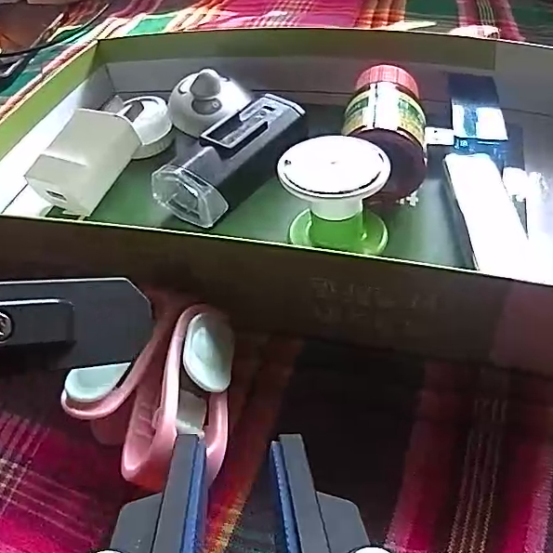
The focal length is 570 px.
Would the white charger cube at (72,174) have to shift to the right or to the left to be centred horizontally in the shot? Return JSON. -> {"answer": "right"}
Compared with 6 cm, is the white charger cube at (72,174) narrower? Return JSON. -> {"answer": true}
